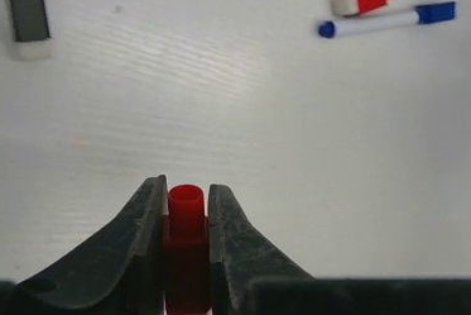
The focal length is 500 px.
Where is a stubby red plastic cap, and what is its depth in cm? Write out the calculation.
Location: (187, 291)
Endpoints: (183, 185), (188, 314)
Size in pixels = √((188 − 183)² + (314 − 185)²) = 129 px
Actual size ≈ 3.1 cm
Depth = focal length × actual size ÷ size in pixels = 500 × 3.1 ÷ 129 = 12.0 cm
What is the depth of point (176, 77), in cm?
23.2
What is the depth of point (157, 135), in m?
0.23
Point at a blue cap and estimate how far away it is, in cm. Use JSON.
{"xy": [431, 13], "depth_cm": 29.9}
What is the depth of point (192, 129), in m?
0.24
